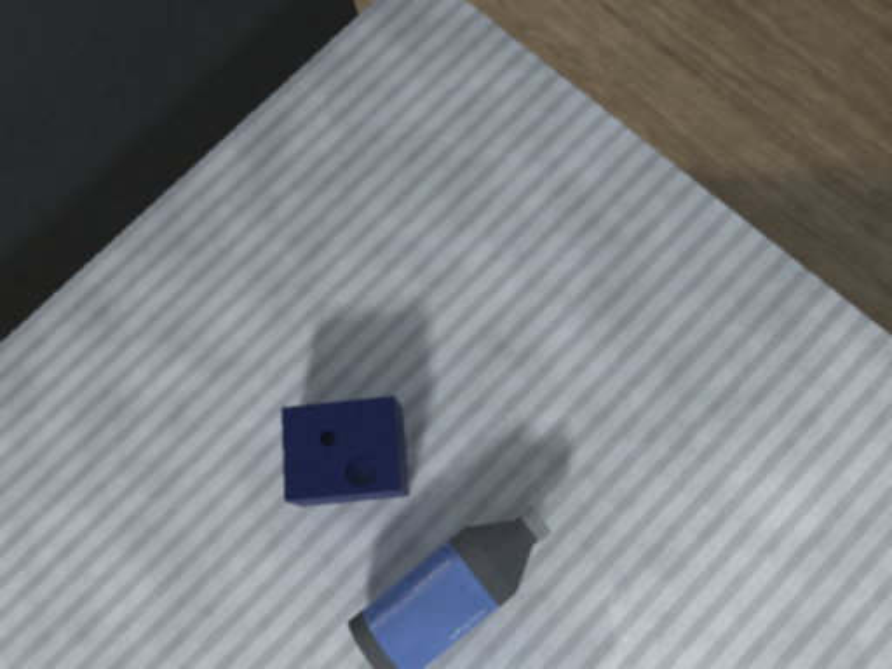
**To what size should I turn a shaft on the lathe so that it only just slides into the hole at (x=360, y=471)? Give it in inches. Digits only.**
1.0

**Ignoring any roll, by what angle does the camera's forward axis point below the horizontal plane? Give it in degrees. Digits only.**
74

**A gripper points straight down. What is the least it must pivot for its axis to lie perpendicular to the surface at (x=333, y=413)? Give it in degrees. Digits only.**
0

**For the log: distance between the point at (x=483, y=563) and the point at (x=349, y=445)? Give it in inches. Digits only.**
6.0

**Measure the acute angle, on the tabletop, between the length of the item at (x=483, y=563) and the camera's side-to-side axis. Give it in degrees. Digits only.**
38

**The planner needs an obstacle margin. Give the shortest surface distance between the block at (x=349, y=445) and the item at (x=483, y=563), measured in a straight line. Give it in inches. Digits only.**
2.2

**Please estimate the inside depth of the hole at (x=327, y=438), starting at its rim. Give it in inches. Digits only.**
0.5

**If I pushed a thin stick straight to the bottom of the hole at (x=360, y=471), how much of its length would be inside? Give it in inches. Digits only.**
0.3

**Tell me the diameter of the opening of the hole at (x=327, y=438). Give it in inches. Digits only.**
0.5

